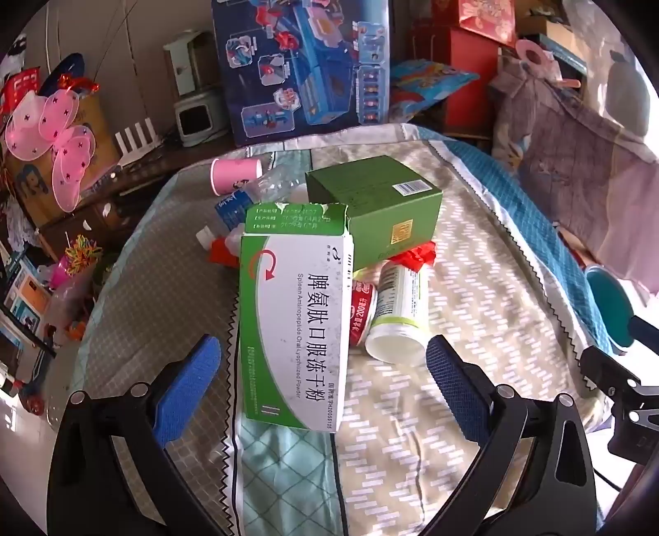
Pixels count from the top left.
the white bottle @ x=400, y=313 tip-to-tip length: 84 mm
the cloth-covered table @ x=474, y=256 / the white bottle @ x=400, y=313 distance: 182 mm
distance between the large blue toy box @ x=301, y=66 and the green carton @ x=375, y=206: 511 mm
